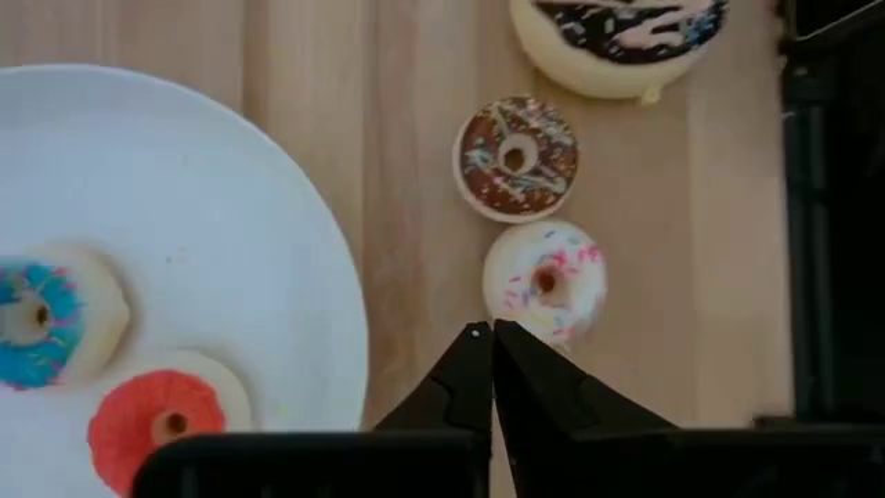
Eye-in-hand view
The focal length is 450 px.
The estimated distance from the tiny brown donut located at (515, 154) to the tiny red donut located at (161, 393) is 15 cm.
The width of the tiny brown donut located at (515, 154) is 5 cm.
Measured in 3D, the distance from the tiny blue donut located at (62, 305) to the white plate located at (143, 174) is 5 cm.
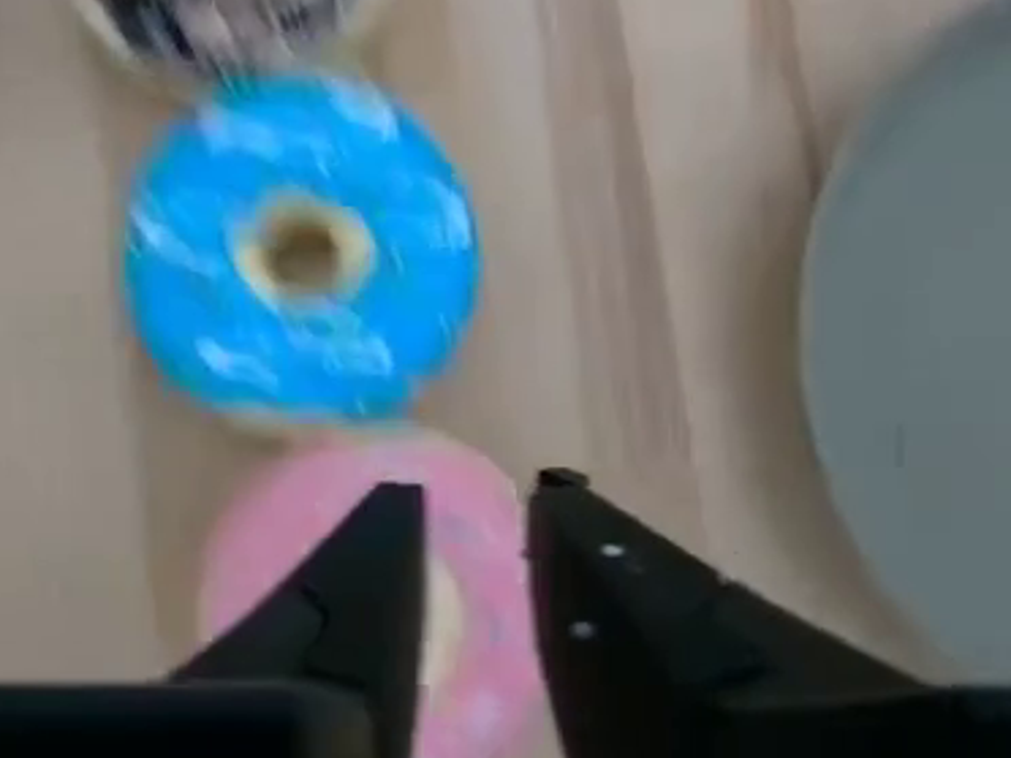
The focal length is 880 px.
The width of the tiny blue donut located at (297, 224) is 8 cm.
